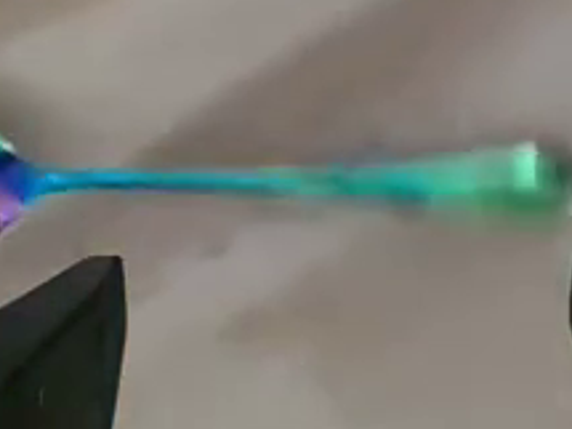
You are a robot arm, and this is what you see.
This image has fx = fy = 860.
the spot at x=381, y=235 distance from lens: 8 inches
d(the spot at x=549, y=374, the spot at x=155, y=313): 4 inches
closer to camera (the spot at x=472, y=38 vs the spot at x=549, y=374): The spot at x=472, y=38
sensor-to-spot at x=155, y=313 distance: 8 inches
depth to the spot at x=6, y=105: 8 inches
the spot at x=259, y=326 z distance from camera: 8 inches
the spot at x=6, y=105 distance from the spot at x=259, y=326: 3 inches
